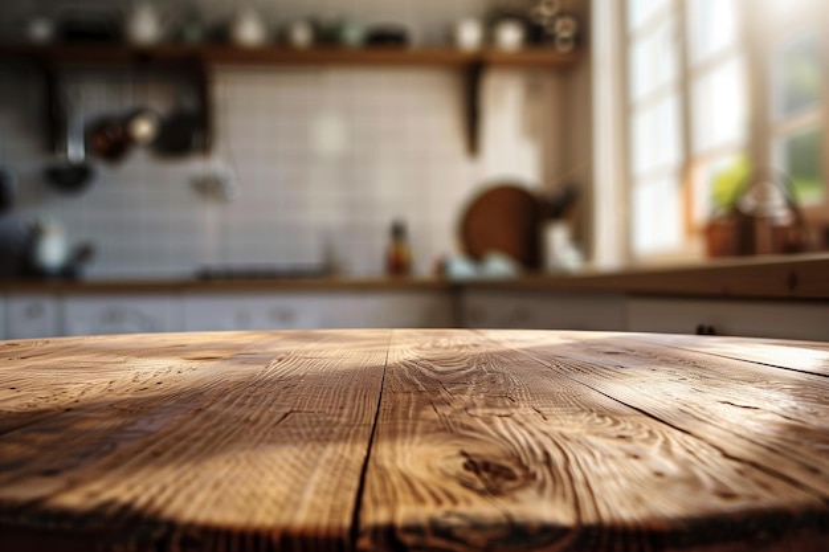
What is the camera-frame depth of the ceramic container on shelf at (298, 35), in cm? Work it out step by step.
Edges: (300, 19), (300, 48)
Actual size across the line of sight ≈ 12.9 cm
Apparent size = 48 - 19 = 29 px
Focal length ≈ 740 px
Distance from the camera = focal length * actual size / apparent size = 740 * 12.9 / 29 = 329.2 cm
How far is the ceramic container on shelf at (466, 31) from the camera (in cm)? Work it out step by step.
Edges: (468, 17), (468, 51)
Actual size across the line of sight ≈ 15.3 cm
Apparent size = 51 - 17 = 34 px
Distance from the camera = focal length * actual size / apparent size = 740 * 15.3 / 34 = 333.0 cm
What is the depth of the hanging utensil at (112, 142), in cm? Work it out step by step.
Edges: (85, 141), (132, 141)
Actual size across the line of sight ≈ 21.6 cm
Apparent size = 132 - 85 = 47 px
Distance from the camera = focal length * actual size / apparent size = 740 * 21.6 / 47 = 340.1 cm
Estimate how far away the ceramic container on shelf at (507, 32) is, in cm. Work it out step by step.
Edges: (493, 34), (526, 34)
Actual size across the line of sight ≈ 15.1 cm
Apparent size = 526 - 493 = 33 px
Distance from the camera = focal length * actual size / apparent size = 740 * 15.1 / 33 = 338.6 cm
